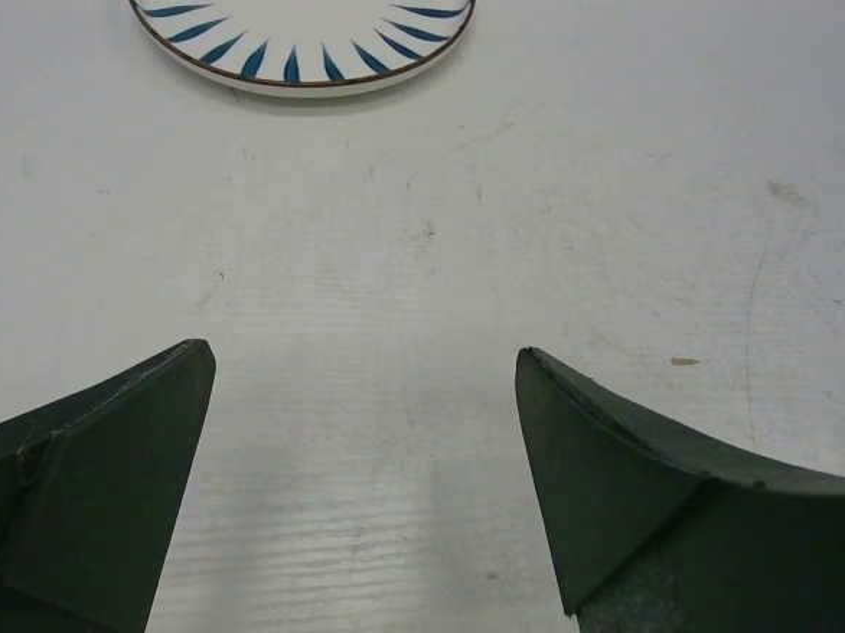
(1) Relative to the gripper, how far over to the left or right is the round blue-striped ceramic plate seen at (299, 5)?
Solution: Best guess: 1.9 inches left.
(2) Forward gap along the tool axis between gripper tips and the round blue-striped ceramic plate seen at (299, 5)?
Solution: About 10.6 inches, forward only.
